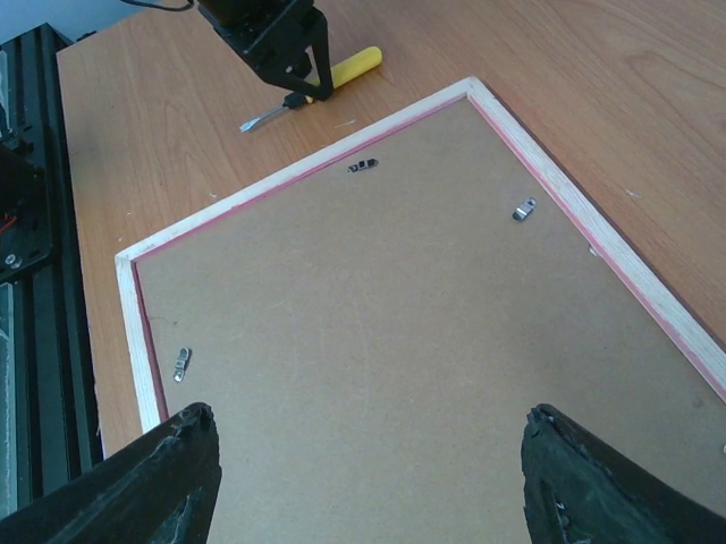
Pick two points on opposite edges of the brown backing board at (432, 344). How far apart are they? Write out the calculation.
Physical size ≈ 32.0 cm
Edge pixels: (168, 405), (634, 298)
Size in pixels = √((634 − 168)² + (405 − 298)²) = 478 px
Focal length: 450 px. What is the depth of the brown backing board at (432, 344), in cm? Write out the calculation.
Depth = focal length × physical size ÷ size in pixels = 450 × 32.0 ÷ 478 = 30.1 cm
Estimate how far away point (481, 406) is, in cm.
26.6
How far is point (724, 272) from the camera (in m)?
0.27
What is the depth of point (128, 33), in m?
0.54
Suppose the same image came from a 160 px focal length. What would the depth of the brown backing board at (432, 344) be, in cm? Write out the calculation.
Depth = focal length × physical size ÷ size in pixels = 160 × 32.0 ÷ 478 = 10.7 cm
